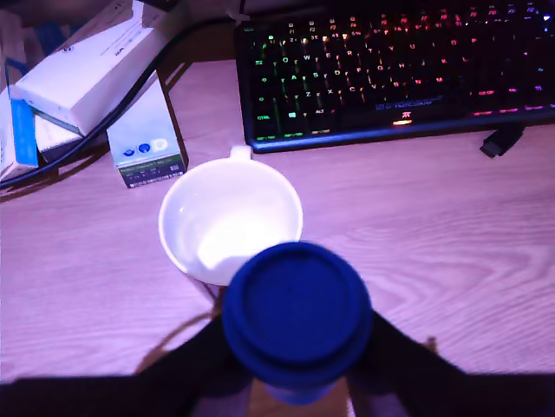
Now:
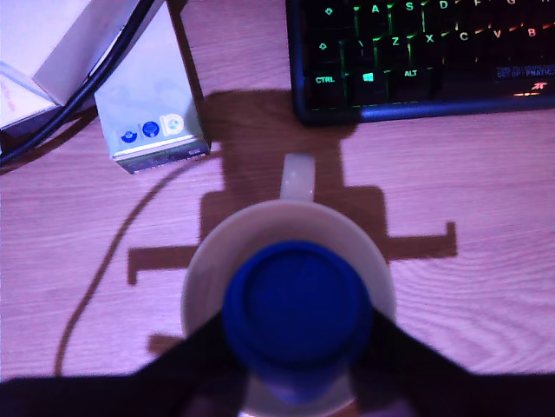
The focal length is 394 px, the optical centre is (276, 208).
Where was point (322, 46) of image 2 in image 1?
[261, 99]
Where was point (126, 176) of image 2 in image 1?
[124, 190]
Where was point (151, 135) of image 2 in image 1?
[144, 151]
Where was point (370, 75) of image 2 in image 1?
[293, 113]
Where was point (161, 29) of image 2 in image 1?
[155, 94]
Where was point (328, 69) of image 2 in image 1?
[265, 112]
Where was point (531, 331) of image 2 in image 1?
[434, 282]
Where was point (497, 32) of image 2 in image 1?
[373, 85]
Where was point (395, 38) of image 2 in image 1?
[308, 92]
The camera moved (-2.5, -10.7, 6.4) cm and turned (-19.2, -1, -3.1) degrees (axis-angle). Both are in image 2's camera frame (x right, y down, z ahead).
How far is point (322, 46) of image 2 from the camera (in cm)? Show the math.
In image 1: (261, 99)
Lens distortion: small
Without the rotation = (261, 99) rotated by (19.2, 1, 3.1) degrees = (277, -65)
Parallax in y = -65 - 46 = -111 px
Pixels from centre = -65 - 208 = -273 px
Depth = (focal length * move down - pixels from centre * move ahead) / parallax = (394 * (-10.7) - (-273) * 6.4) / (-111) = (-4215.8 - (-1747.2)) / (-111) = -2468.6 / (-111) = 22.2 cm
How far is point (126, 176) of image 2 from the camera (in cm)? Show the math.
In image 1: (124, 190)
Lens distortion: small
Without the rotation = (124, 190) rotated by (19.2, 1, 3.1) degrees = (125, 42)
Parallax in y = 42 - 176 = -134 px
Pixels from centre = 42 - 208 = -166 px
Depth = (focal length * move down - pixels from centre * move ahead) / parallax = (394 * (-10.7) - (-166) * 6.4) / (-134) = (-4215.8 - (-1062.4)) / (-134) = -3153.4 / (-134) = 23.5 cm
